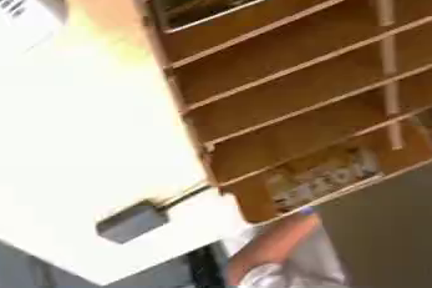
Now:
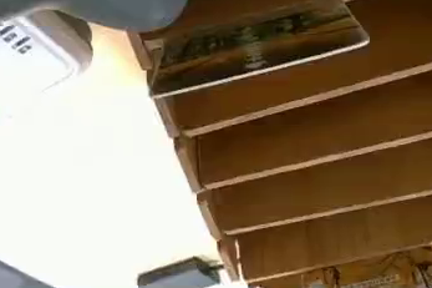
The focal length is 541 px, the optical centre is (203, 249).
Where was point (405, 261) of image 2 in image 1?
[340, 150]
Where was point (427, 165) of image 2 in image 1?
[348, 73]
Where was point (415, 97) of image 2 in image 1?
[335, 22]
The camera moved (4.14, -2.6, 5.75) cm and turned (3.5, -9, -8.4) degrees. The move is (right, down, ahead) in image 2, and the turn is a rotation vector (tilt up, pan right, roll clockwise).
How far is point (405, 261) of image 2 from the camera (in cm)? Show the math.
In image 1: (340, 150)
Lens distortion: small
Without the rotation = (340, 150) rotated by (-3.5, 9, 8.4) degrees = (445, 208)
Parallax in y = 208 - 261 = -53 px
Pixels from centre = 208 - 249 = -41 px
Depth = (focal length * move down - pixels from centre * move ahead) / parallax = (541 * (-2.6) - (-41) * 5.75) / (-53) = (-1406.6 - (-235.75)) / (-53) = -1170.85 / (-53) = 22.1 cm
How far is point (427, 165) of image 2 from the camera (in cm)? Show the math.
In image 1: (348, 73)
Lens distortion: small
Without the rotation = (348, 73) rotated by (-3.5, 9, 8.4) degrees = (464, 130)
Parallax in x = 464 - 427 = 37 px
Pixels from centre = 464 - 203 = 261 px
Depth = (focal length * move right - pixels from centre * move ahead) / parallax = (541 * 4.14 - 261 * 5.75) / 37 = (2239.74 - 1500.75) / 37 = 738.99 / 37 = 20.0 cm
